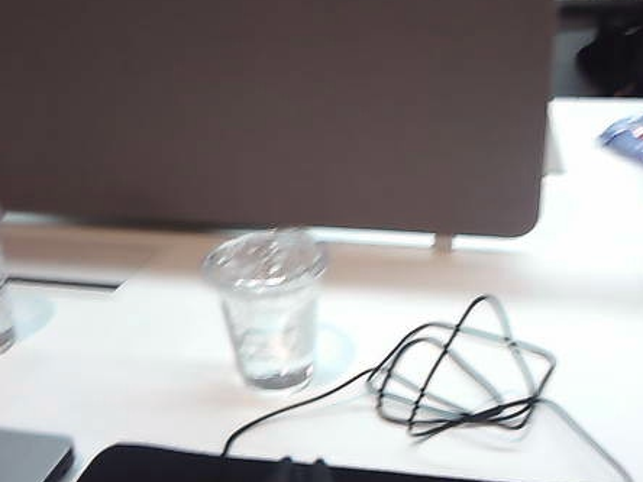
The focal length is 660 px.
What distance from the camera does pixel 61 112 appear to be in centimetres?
75.0

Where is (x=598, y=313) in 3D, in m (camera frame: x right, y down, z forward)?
(0.253, 0.066, 0.589)

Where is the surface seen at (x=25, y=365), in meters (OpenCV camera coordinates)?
(-0.248, 0.105, 0.578)

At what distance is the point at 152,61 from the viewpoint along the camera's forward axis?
0.691 metres

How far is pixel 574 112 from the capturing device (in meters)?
1.210

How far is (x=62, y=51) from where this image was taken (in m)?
0.712

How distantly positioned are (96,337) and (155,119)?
0.812ft

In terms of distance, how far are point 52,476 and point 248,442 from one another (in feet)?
0.408

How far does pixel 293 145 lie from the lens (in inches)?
27.45

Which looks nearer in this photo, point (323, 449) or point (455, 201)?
point (323, 449)

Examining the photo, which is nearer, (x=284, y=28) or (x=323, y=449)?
(x=323, y=449)

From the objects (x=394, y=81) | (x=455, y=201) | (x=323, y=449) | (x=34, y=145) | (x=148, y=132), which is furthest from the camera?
(x=34, y=145)

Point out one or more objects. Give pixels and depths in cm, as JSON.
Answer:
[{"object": "cup", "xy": [268, 306], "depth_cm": 46.7}]

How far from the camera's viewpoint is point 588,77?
3324 mm

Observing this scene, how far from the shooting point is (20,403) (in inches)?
20.89

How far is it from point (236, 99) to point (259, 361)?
1.005ft

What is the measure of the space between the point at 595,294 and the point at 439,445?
10.37 inches

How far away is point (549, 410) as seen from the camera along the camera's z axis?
0.477 meters
